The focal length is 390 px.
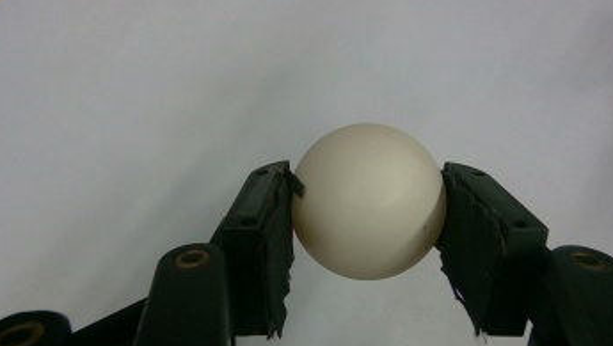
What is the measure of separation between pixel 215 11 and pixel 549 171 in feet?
0.725

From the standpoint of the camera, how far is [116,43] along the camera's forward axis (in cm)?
23.2

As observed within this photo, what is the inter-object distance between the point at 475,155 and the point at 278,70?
125mm

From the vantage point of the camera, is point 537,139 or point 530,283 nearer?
point 530,283

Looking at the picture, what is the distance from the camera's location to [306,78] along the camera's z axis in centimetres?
22.8

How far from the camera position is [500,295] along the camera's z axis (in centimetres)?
6.4

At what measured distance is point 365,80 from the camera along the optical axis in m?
0.229

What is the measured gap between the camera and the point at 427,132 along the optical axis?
219 mm

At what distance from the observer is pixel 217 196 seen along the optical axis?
0.205 meters

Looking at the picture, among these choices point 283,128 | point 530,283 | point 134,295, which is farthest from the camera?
point 283,128

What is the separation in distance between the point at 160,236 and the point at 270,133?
79 mm

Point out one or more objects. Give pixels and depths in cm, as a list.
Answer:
- ball (368,201): 7.8 cm

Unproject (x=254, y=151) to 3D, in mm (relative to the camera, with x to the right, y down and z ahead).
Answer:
(-28, -12, 212)

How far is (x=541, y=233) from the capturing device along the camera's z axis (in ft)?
0.199

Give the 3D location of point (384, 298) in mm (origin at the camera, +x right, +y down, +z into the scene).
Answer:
(40, 64, 190)

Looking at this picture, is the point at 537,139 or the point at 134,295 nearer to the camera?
the point at 134,295

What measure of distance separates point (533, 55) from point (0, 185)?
1.029 ft

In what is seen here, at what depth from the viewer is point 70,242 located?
0.643 ft
